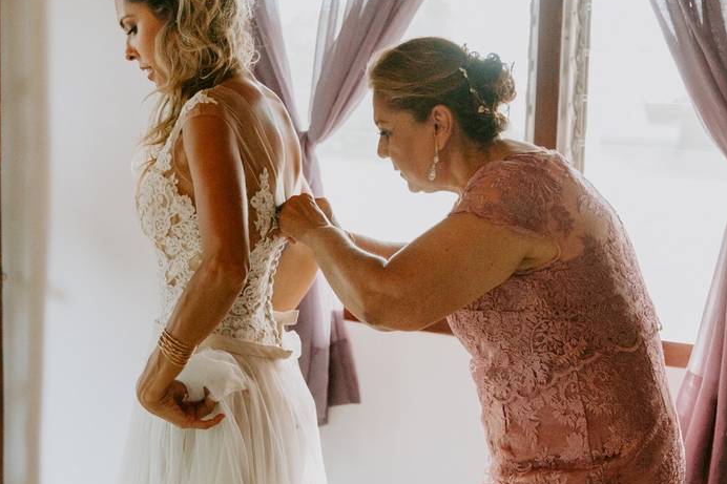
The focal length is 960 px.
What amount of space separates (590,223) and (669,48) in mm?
776

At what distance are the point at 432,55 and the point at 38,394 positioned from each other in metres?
1.95

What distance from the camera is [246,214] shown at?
60.0 inches

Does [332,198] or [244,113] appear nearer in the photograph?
[244,113]

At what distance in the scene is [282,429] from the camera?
169 cm

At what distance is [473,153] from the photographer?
1488 mm

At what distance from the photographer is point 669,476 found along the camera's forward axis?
1.49 m

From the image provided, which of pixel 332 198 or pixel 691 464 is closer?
pixel 691 464

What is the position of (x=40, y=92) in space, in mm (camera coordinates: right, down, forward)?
(-918, -424, 2737)

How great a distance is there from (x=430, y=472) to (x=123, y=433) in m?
0.96

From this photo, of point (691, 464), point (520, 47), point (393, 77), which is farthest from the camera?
point (520, 47)

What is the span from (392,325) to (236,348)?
0.39 meters

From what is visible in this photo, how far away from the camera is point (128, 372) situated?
278 cm

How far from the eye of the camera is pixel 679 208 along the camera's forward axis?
2.18 metres

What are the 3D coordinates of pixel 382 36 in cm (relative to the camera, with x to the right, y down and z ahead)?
(5, -49, 229)

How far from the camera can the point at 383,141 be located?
153 centimetres

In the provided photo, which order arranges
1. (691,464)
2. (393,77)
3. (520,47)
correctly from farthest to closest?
(520,47)
(691,464)
(393,77)

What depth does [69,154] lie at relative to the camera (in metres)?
2.74

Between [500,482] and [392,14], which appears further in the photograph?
[392,14]

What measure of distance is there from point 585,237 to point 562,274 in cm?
6

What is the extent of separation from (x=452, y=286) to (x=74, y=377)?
1.80 metres

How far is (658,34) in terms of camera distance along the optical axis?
2.17 meters

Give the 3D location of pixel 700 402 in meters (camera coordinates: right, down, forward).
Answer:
(0.68, 0.32, 1.95)
